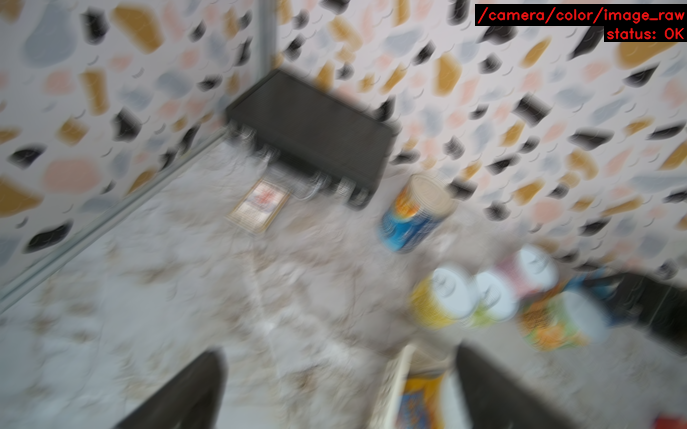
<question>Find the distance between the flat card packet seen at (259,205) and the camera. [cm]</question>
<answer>Around 38.9 centimetres.</answer>
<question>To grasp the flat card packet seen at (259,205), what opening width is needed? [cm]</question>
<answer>Around 5.9 centimetres.</answer>
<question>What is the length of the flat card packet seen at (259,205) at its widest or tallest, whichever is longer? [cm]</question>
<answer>Around 8.8 centimetres.</answer>
